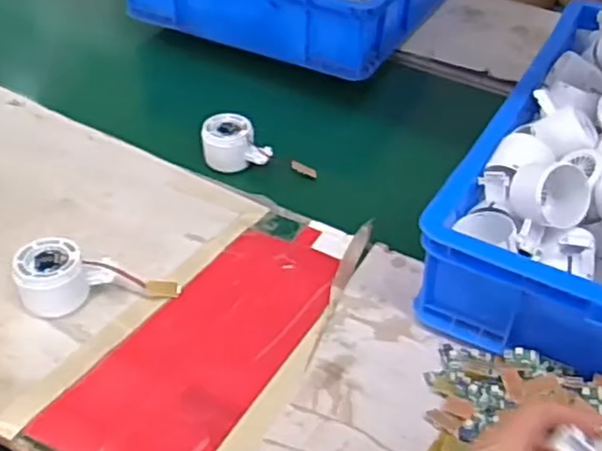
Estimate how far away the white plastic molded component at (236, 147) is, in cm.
85.6
